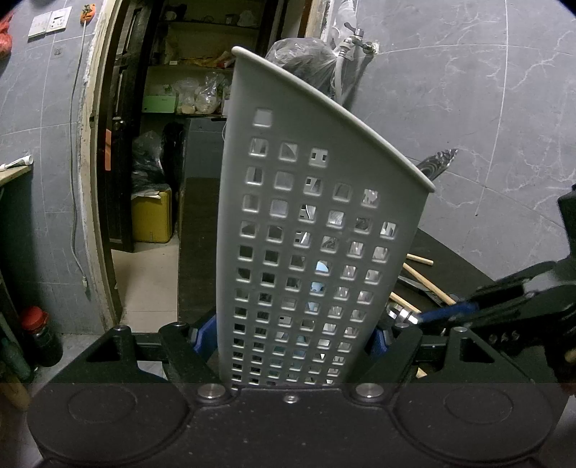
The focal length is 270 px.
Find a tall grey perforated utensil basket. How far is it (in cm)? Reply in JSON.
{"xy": [320, 207], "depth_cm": 7.8}
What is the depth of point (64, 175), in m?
0.620
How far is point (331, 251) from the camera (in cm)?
8.5
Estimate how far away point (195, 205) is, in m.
0.434
